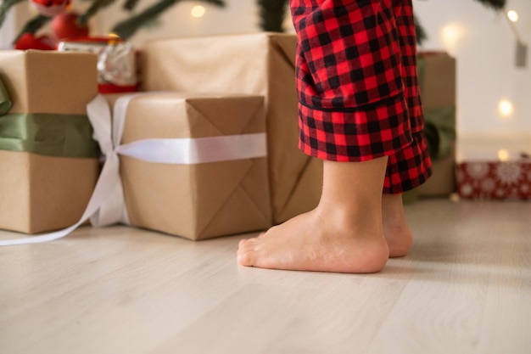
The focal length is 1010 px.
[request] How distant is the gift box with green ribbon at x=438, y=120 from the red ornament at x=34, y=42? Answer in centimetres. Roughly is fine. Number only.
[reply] 73
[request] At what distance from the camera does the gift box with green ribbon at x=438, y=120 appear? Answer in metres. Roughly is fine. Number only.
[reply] 1.76
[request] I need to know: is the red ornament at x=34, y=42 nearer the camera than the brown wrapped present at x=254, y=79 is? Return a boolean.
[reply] false
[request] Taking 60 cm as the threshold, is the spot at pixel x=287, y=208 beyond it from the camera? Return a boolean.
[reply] true
